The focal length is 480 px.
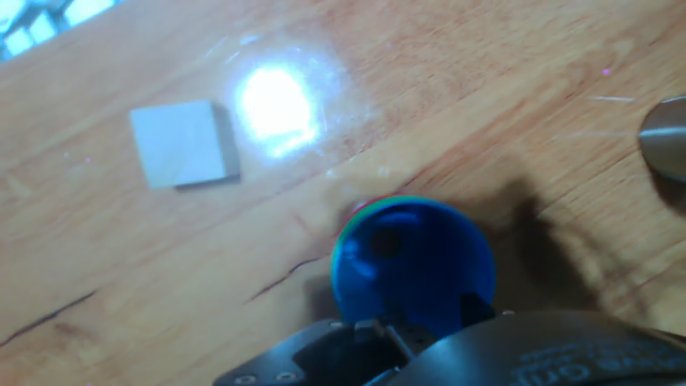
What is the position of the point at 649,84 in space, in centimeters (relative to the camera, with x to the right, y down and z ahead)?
(22.0, -8.2, 35.8)

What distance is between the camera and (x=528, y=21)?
1.142 feet

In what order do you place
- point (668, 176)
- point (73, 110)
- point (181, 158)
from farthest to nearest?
point (668, 176) → point (73, 110) → point (181, 158)

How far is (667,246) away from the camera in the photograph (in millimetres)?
370

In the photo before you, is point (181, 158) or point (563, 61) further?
point (563, 61)

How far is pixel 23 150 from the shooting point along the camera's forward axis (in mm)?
331

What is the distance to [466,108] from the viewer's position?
0.350 meters

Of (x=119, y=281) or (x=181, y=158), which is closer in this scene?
(x=181, y=158)

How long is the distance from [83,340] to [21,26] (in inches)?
8.63

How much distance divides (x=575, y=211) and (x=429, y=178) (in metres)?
0.113

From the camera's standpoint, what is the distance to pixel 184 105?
28.7 centimetres

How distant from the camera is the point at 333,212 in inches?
13.78

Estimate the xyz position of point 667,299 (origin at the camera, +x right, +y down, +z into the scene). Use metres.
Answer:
(0.244, 0.080, 0.374)

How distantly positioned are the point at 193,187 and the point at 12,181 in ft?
0.398

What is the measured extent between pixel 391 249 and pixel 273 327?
0.349 feet

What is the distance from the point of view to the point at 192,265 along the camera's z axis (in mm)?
346

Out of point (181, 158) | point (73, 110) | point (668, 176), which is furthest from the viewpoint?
point (668, 176)

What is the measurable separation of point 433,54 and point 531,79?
7.4 centimetres

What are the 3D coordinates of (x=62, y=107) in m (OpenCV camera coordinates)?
(-0.195, -0.059, 0.331)

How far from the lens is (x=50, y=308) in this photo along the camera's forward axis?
341 mm

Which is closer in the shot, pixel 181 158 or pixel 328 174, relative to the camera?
pixel 181 158

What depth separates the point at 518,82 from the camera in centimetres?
35.1

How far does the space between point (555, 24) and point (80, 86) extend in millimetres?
335
